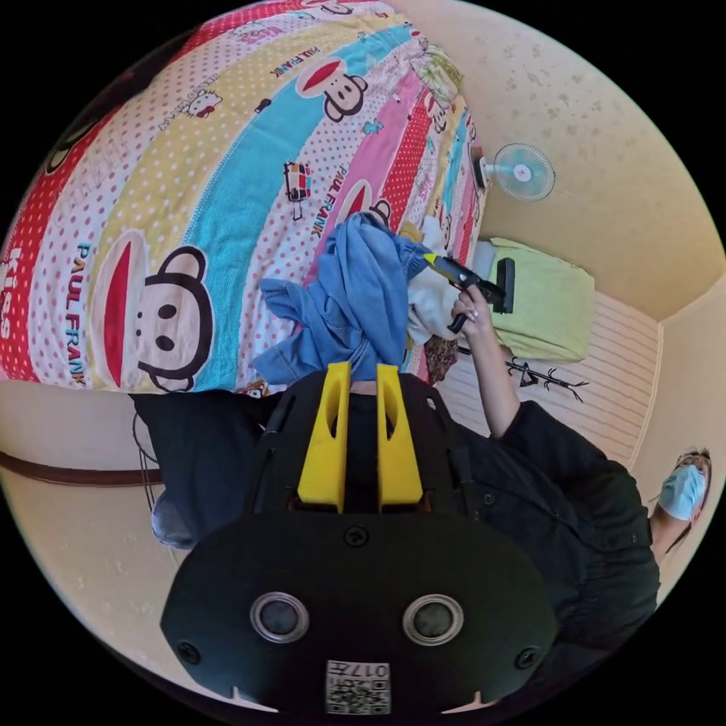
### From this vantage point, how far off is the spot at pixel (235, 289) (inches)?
around 11 inches

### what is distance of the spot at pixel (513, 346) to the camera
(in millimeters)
around 1844 millimeters

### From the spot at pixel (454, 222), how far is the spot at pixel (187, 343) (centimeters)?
around 111 centimeters

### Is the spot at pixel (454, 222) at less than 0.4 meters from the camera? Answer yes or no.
no

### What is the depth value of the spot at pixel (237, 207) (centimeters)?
around 23 centimeters

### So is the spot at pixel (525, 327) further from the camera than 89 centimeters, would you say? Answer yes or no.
yes

